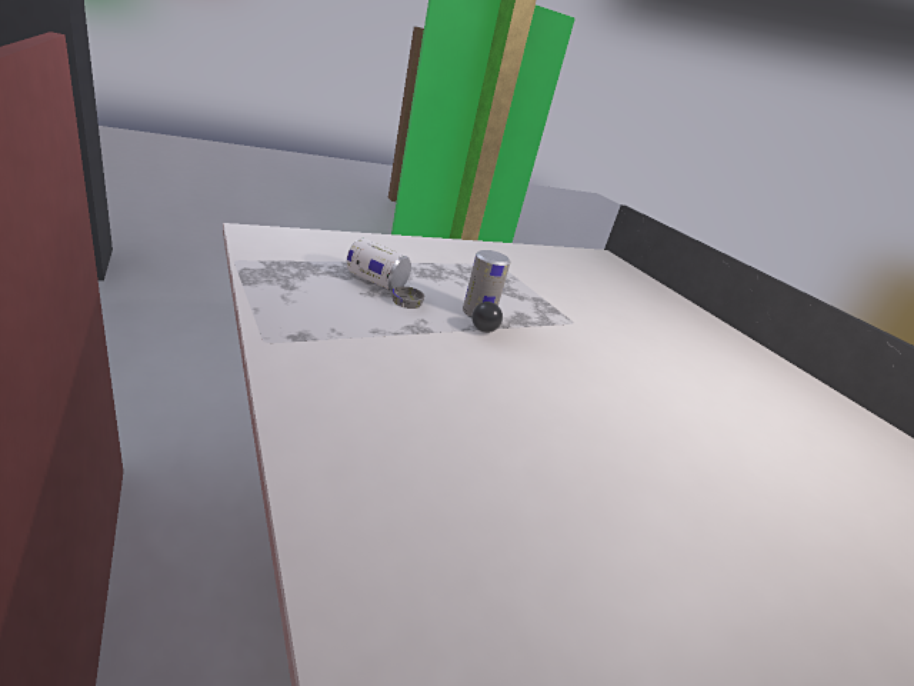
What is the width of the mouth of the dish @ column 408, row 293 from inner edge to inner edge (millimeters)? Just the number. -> 57
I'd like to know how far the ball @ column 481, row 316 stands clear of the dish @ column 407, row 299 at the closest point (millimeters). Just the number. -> 100
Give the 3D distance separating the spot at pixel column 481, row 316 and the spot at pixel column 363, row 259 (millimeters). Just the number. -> 263
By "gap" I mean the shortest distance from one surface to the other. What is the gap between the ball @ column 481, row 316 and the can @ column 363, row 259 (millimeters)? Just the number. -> 166
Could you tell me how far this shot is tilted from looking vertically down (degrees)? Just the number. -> 62
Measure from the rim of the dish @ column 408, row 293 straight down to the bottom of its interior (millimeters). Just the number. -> 14
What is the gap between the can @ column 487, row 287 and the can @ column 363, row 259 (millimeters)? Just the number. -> 123
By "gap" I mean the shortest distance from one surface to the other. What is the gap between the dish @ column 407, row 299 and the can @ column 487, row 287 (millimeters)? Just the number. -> 77
